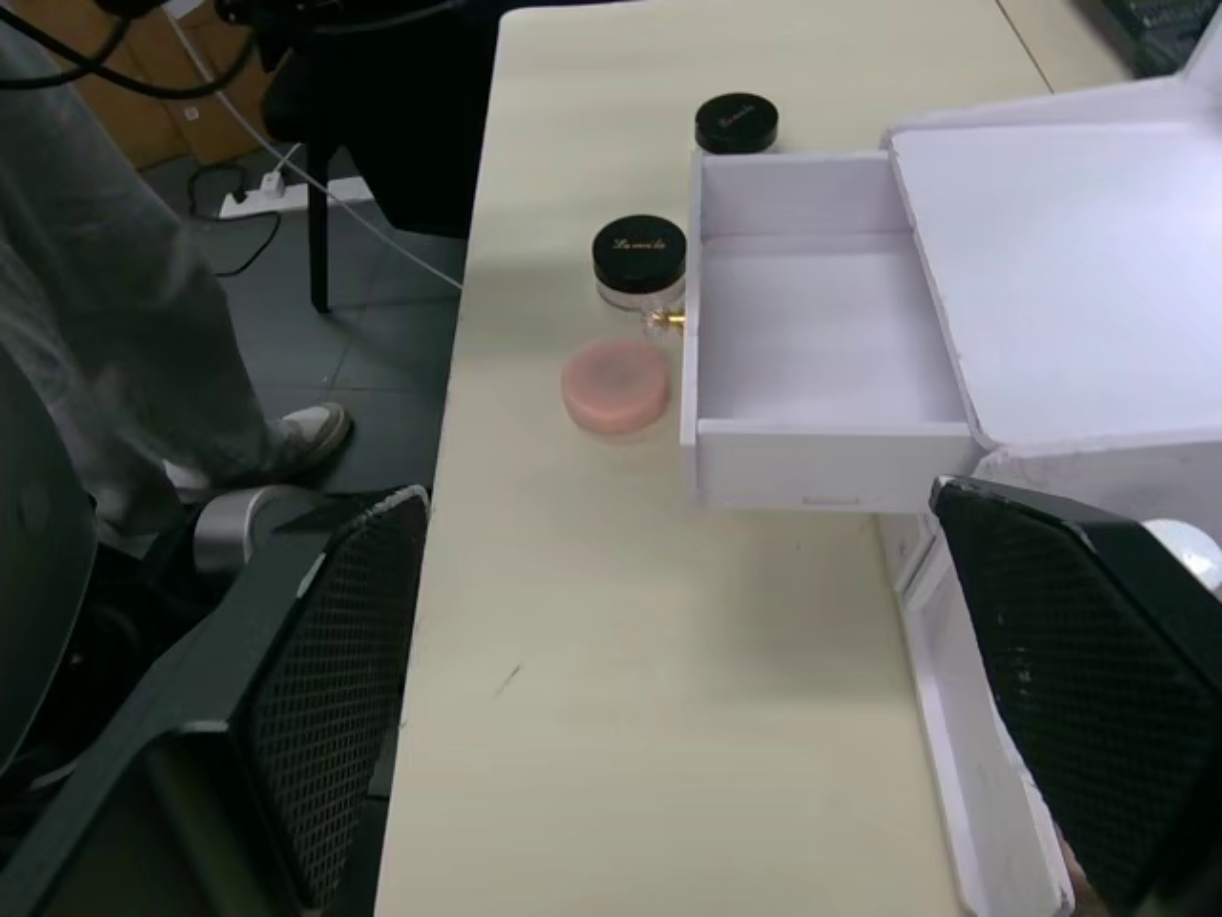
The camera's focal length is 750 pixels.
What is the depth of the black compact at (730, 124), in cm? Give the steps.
Physical size: about 4.9 cm
Endpoints: (695, 124), (778, 124)
Size in pixels = 778 - 695 = 83 px
Depth = focal length * physical size / size in pixels = 750 * 4.9 / 83 = 44.3 cm
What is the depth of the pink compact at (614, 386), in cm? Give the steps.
Physical size: about 5.1 cm
Endpoints: (562, 386), (667, 386)
Size in pixels = 667 - 562 = 105 px
Depth = focal length * physical size / size in pixels = 750 * 5.1 / 105 = 36.4 cm
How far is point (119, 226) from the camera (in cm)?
79.1
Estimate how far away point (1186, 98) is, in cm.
27.2
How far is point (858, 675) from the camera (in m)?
0.29
